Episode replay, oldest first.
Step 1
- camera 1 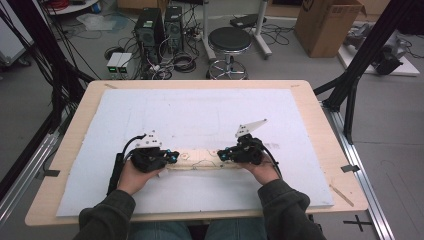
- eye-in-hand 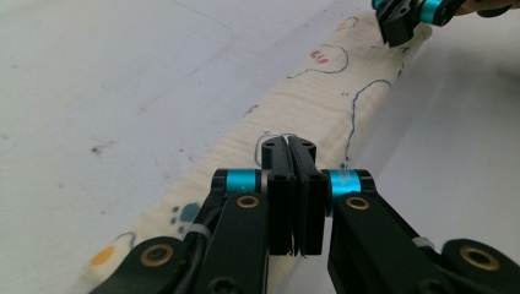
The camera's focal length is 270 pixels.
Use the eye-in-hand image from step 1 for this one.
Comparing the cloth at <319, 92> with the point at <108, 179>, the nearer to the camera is the point at <108, 179>.
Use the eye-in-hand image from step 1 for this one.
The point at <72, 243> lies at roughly 13.2 cm from the camera.
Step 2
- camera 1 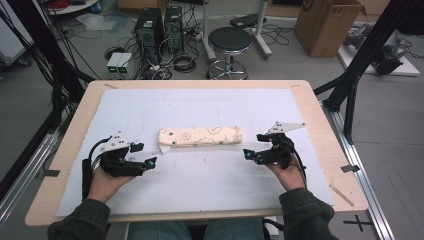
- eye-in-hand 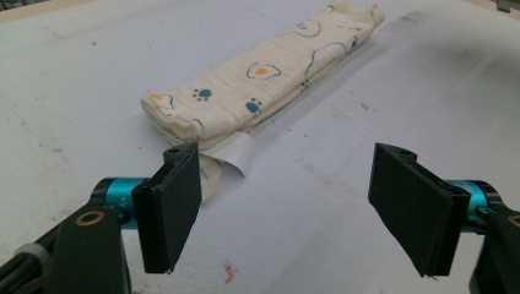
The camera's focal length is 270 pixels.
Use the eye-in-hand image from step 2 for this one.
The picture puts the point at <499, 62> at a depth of 32.6 cm.
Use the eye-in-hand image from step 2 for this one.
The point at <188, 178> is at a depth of 9.0 cm.
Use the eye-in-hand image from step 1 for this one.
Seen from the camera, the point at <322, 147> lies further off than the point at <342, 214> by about 8.4 cm.
